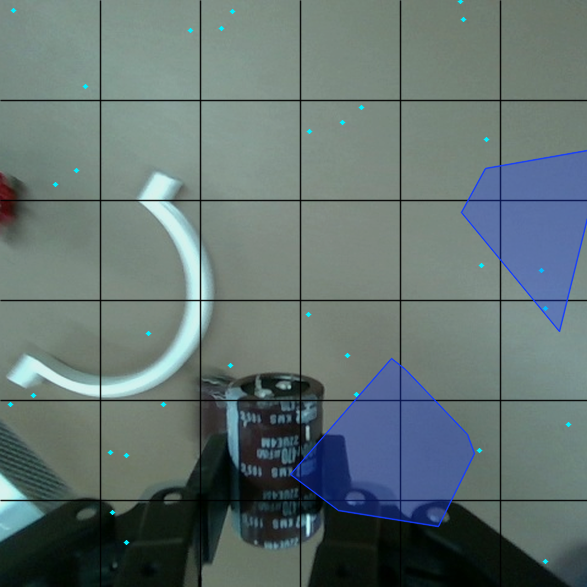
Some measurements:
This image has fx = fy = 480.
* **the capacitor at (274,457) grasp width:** 0.027 metres.
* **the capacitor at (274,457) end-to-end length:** 0.052 metres.
